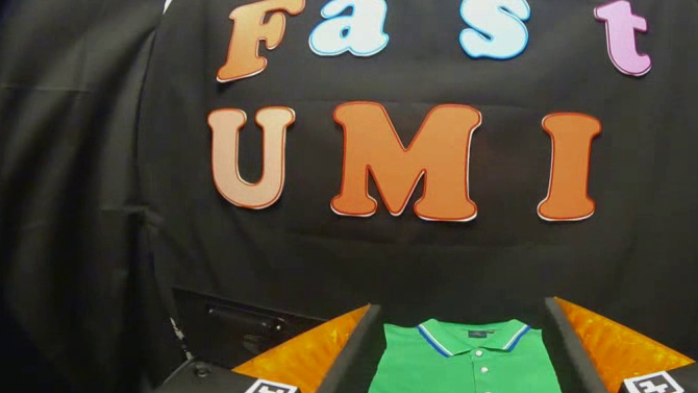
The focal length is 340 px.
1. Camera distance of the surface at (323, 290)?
~38.7 inches
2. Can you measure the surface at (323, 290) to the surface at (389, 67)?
~29.8 inches
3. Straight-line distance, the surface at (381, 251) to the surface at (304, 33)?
~30.5 inches
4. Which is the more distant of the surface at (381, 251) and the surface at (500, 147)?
the surface at (381, 251)
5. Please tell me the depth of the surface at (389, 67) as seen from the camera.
~33.6 inches
